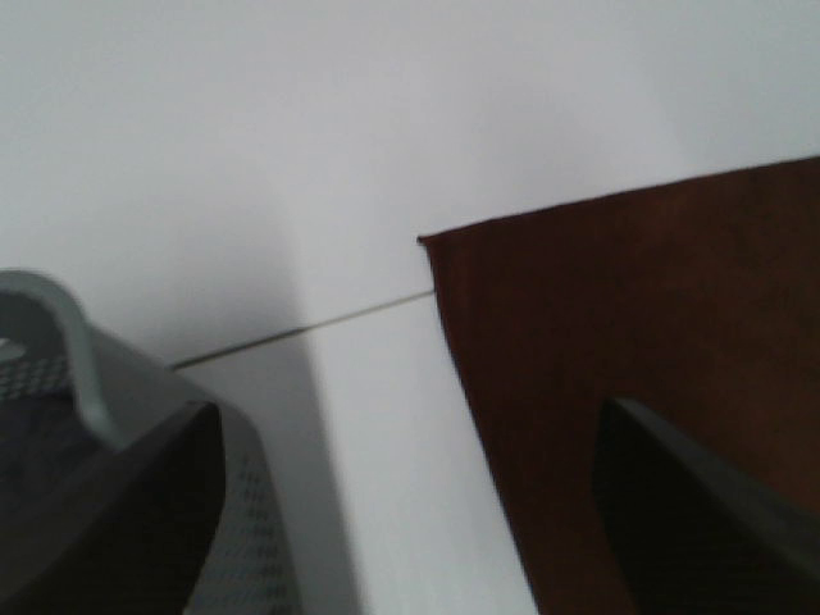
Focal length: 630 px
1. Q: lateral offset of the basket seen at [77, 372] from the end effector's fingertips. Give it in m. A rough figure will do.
From here, 0.12m left.
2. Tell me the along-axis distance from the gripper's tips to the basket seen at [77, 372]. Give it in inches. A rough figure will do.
4in more.
